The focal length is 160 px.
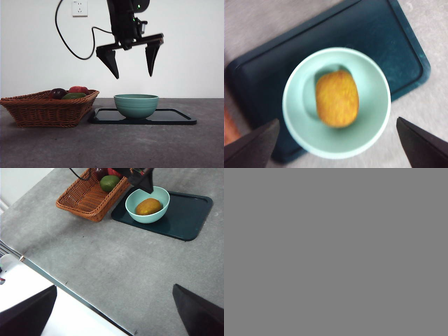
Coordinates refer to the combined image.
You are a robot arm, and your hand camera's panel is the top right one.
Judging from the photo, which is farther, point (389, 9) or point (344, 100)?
point (389, 9)

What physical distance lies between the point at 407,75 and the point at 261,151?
0.21 meters

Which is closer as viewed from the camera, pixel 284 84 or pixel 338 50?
pixel 338 50

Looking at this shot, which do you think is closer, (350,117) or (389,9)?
(350,117)

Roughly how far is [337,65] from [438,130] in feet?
0.61

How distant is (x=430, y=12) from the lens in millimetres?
242

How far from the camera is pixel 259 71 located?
0.23 metres

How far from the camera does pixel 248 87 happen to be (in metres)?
0.22

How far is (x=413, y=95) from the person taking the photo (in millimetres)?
242

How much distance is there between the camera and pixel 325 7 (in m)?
0.23

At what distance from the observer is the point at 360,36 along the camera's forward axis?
23.4 centimetres

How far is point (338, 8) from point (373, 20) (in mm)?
53

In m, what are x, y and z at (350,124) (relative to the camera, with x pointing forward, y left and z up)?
(0.215, -0.017, -0.055)

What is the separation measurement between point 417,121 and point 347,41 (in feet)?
0.53

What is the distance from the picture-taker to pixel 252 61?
0.23 meters

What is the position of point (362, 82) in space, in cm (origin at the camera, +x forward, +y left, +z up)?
(21.4, -3.2, 0.2)

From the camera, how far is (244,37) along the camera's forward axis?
0.747 feet
